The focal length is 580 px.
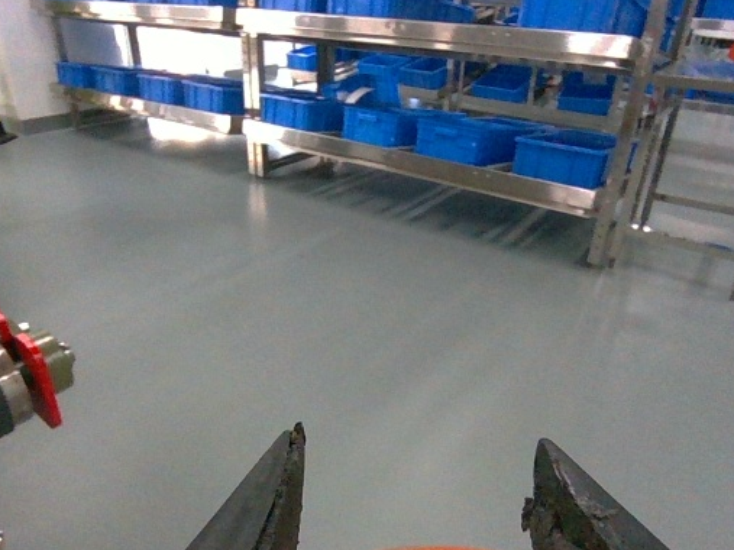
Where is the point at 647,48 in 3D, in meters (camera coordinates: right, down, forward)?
(0.989, -0.798, 2.140)

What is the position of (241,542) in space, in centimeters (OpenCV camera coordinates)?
(-1.6, 3.3, 6.9)

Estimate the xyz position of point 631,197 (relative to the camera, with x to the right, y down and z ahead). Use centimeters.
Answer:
(107.7, -31.2, 242.9)

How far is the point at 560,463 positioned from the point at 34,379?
1.798 feet

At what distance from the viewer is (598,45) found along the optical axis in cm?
210.5

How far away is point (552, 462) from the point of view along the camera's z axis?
0.087 metres

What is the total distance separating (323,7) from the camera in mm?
2764

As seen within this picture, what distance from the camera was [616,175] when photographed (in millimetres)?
2358

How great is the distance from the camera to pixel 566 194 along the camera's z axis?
92.95 inches

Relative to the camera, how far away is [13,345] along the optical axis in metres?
0.533

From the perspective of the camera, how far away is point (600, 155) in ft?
7.464

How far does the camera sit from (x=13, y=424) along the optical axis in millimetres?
510

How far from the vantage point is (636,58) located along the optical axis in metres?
2.155
